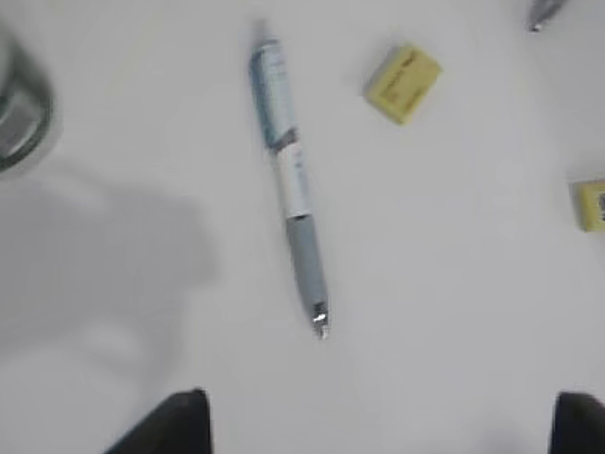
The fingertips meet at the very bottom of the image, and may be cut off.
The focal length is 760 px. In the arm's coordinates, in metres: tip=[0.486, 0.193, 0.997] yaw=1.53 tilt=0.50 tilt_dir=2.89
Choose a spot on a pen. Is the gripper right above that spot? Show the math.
Pen: at (271, 84)
Where the gripper would land: (310, 375)
Offset right in the image ≈ -0.020 m
Offset up in the image ≈ 0.128 m
Image right, in the arm's axes = (cos(yaw), sin(yaw)) = (cos(1.53), sin(1.53)) = (0.041, 0.999)
Image up, in the arm's axes = (-sin(yaw), cos(yaw)) = (-0.999, 0.041)
Move = offset right · image right + offset up · image up = -0.020 · (0.041, 0.999) + 0.128 · (-0.999, 0.041) = (-0.129, -0.015) m
Target = tip + move = (0.486, 0.193) + (-0.129, -0.015) = (0.357, 0.178) m
Length of the move = √((-0.129)² + (-0.015)²) = 0.130 m
Lined up (within 0.02 m)? 0.130 ≥ 0.02, so no
